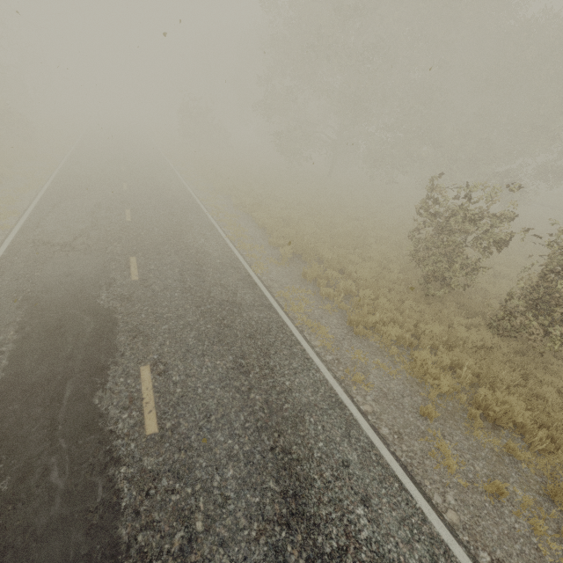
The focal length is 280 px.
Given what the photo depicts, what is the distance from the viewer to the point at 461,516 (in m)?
4.44

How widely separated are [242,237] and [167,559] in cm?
1087

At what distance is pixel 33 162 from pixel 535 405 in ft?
91.4

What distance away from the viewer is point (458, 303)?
1040cm

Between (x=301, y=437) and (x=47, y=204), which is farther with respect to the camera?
(x=47, y=204)

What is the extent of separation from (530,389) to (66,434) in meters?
10.1

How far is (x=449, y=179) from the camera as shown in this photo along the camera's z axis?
23.4 m

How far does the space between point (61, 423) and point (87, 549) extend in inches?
76.5

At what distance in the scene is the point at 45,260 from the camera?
8.58 meters

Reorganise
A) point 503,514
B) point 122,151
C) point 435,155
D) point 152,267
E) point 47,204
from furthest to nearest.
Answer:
point 435,155, point 122,151, point 47,204, point 152,267, point 503,514

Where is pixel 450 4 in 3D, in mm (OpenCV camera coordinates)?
(10292, -16815, 17109)

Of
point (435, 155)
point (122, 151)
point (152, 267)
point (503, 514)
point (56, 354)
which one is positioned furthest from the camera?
point (435, 155)

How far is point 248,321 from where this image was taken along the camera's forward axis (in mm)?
7477

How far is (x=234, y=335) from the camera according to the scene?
691 centimetres

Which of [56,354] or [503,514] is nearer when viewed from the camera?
[503,514]

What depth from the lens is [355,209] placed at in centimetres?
1914

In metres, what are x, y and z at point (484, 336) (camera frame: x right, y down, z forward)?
(5.86, 1.59, 8.13)

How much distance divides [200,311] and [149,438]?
134 inches

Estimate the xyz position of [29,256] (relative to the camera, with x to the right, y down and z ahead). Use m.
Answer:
(-7.79, -0.77, 8.70)

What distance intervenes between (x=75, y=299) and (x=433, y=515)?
28.5ft

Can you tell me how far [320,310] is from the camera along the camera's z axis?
8758 millimetres

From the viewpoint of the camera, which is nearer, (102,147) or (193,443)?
(193,443)
